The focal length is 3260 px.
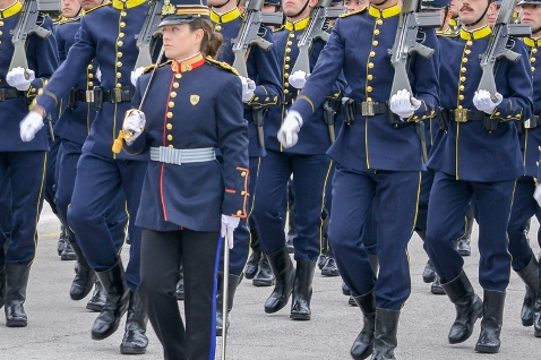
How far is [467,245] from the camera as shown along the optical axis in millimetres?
26532

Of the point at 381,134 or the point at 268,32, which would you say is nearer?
the point at 381,134

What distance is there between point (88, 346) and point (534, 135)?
4683mm

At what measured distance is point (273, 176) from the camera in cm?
2045

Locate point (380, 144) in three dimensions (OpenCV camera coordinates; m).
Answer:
(0.56, -0.18, 16.63)

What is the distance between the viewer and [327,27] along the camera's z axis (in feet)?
77.8

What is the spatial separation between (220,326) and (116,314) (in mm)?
793

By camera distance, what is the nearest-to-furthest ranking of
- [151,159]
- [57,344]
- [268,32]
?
[151,159] < [57,344] < [268,32]

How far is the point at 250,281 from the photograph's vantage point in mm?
23144

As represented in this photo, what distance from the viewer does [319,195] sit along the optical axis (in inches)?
813

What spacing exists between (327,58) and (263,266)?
6173 mm

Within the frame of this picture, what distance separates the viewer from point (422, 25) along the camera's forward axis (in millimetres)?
16938

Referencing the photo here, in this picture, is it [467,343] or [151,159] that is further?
[467,343]

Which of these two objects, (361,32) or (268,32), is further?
(268,32)

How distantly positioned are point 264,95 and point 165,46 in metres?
4.76

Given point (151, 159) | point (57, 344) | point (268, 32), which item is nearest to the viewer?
point (151, 159)

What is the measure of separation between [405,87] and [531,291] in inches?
135

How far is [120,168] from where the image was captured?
57.2 ft

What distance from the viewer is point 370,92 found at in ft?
55.7

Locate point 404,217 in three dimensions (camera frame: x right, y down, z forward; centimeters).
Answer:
(68, 19, 1658)

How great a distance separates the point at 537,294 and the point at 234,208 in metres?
5.53

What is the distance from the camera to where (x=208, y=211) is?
1434 cm

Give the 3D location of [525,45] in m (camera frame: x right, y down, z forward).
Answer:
(1.65, -0.87, 21.12)
